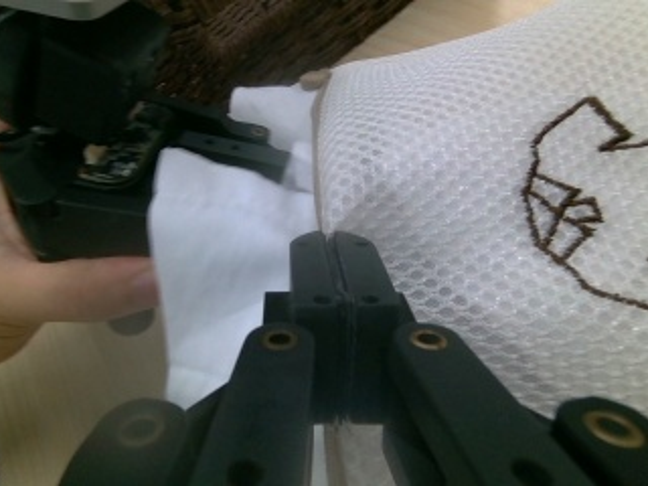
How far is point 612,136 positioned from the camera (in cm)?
11.9

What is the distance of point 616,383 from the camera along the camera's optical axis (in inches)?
3.87

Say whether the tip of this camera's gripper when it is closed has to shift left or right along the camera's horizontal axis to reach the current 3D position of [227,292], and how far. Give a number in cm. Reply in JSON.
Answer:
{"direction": "left", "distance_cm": 2.9}

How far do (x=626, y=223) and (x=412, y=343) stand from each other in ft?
0.233

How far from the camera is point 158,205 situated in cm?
13.1

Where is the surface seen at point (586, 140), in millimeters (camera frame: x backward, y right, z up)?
(-119, 68, 27)

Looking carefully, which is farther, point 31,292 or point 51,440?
point 51,440

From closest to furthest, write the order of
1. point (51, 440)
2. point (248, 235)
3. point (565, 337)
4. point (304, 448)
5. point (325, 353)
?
point (304, 448), point (325, 353), point (565, 337), point (248, 235), point (51, 440)

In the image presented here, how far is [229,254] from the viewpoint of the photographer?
122mm

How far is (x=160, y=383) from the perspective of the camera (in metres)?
0.234

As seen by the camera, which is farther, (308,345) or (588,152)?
(588,152)

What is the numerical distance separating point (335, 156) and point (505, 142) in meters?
0.046

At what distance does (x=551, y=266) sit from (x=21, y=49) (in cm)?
13.9

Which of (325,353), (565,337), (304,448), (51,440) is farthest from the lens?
(51,440)

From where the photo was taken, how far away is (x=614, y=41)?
0.419 ft

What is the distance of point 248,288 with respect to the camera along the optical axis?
0.424ft

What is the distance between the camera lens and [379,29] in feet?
1.045

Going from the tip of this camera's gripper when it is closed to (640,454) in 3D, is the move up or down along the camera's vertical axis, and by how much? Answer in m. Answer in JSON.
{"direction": "down", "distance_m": 0.017}

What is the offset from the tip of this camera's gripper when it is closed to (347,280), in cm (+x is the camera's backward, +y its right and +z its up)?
(2.7, 0.4, -0.1)

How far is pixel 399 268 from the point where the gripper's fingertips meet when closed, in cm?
2.0

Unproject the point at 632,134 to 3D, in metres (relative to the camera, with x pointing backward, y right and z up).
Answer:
(-0.118, 0.078, 0.028)

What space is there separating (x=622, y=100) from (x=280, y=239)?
9.8 centimetres

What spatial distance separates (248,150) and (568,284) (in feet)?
0.363

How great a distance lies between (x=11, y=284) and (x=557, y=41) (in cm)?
18.2

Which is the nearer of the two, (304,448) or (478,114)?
(304,448)

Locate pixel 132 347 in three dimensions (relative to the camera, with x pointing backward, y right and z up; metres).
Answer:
(-0.253, -0.114, -0.062)

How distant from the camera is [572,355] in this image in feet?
0.330
